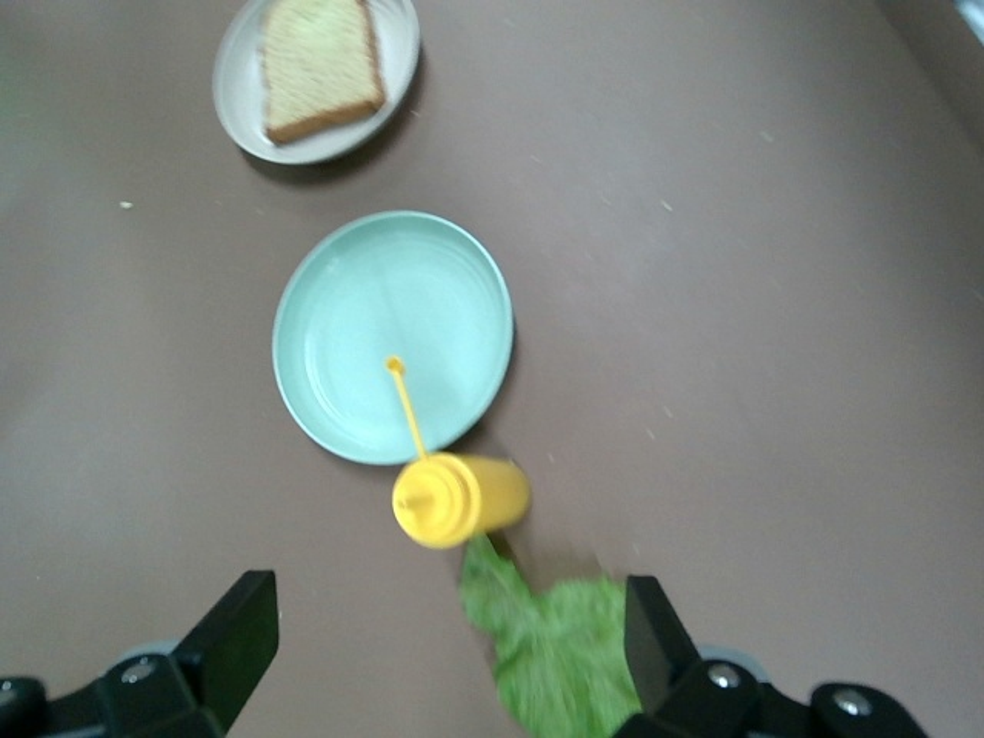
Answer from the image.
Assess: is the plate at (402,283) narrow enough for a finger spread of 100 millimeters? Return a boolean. false
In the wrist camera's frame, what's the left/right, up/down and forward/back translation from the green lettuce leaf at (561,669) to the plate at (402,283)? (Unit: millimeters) left by 119 millimeters, then up by 267 millimeters, then forward by 92 millimeters
